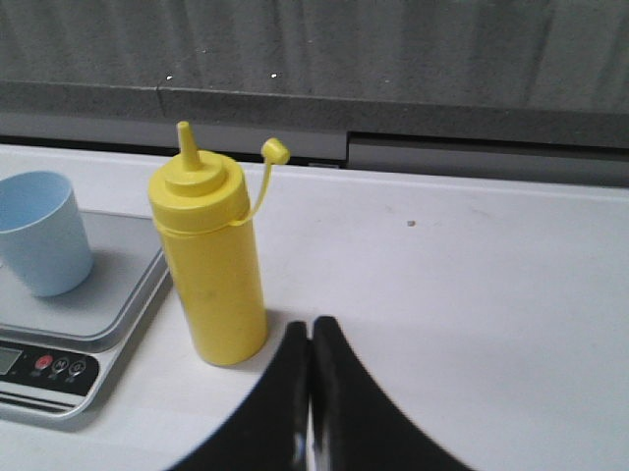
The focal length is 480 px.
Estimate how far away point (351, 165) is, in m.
0.601
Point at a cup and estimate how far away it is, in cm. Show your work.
Position in the image: (44, 247)
Edge pixels: (22, 174), (57, 293)
Apparent size = √((57 − 22)² + (293 − 174)²) = 124 px
True size ≈ 10.1 cm
Depth = focal length × true size ÷ apparent size = 480 × 10.1 ÷ 124 = 39.1 cm
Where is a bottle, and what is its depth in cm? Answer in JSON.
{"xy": [203, 213], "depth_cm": 29.0}
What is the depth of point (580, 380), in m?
0.369
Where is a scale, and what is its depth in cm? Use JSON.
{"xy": [62, 342], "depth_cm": 37.9}
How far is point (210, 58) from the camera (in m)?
0.628
